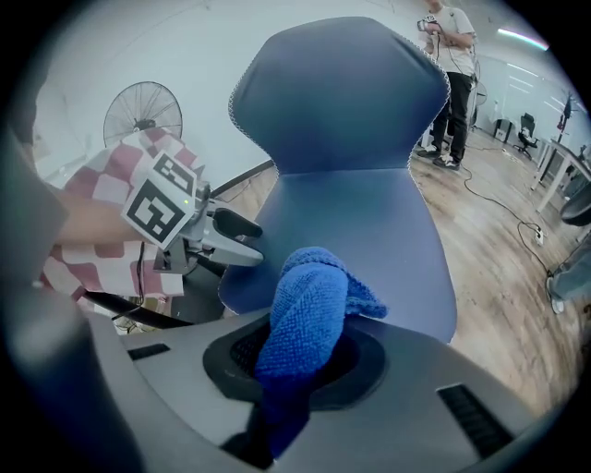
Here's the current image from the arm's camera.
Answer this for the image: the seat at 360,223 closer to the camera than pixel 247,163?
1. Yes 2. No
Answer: 1
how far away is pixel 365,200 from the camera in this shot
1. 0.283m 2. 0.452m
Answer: 1
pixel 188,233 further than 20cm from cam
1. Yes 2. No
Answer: 2
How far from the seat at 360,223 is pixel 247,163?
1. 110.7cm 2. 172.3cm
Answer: 2
